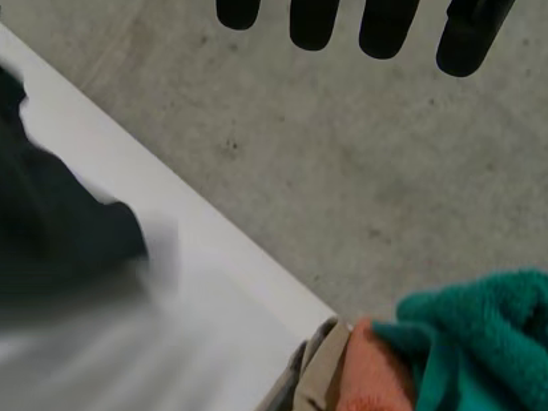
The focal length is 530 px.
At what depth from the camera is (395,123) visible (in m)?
0.63

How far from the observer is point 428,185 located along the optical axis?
63.7 cm

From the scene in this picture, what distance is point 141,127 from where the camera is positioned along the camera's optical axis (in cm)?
67.9

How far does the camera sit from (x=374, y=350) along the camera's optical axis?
0.32m

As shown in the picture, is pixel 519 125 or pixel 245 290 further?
pixel 519 125

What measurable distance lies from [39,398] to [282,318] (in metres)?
0.32

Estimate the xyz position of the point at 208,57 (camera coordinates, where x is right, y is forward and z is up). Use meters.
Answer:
(-0.082, 0.656, 0.183)

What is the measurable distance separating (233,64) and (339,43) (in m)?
0.13

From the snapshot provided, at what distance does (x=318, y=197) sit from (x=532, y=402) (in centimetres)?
45.5

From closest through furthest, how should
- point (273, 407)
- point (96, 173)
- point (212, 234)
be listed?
1. point (273, 407)
2. point (96, 173)
3. point (212, 234)

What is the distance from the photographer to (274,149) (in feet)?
2.16

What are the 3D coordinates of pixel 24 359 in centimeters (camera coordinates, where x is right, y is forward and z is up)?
(-11.6, 22.9, -7.2)

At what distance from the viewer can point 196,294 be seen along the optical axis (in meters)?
0.41

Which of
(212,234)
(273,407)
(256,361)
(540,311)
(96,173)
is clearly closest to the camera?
(540,311)

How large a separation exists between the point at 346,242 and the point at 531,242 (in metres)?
0.21

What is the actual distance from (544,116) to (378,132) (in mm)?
175

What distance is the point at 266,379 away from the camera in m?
0.38

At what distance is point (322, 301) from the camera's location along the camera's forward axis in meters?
0.67

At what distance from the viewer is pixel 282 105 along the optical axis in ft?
2.13

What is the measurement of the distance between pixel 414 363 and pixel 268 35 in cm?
46.0

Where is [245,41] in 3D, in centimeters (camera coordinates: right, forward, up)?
(-3.6, 64.7, 19.8)

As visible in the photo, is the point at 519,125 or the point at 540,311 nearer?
the point at 540,311

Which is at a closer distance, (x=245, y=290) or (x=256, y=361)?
(x=256, y=361)
